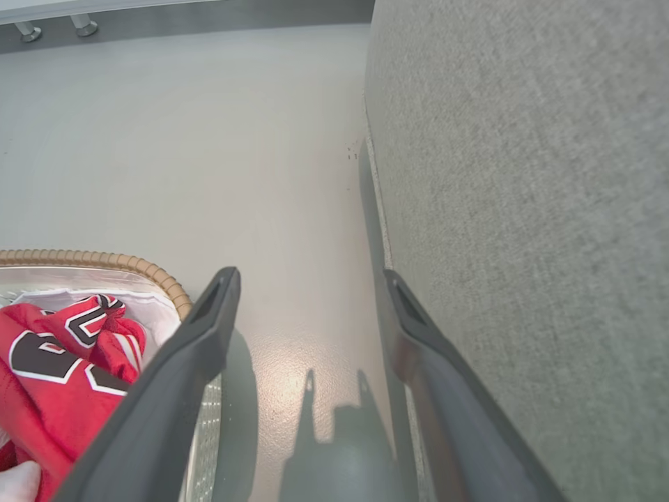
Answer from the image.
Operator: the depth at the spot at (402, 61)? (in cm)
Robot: Approximately 22.7cm.
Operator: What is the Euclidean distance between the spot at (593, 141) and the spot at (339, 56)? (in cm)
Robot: 52.2cm
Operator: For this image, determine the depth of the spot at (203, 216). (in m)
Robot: Looks like 0.418m.
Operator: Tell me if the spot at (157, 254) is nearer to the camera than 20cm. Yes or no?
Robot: no
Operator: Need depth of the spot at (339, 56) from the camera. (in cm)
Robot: Roughly 54.1cm from the viewpoint.
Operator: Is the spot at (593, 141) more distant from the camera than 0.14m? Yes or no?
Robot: no
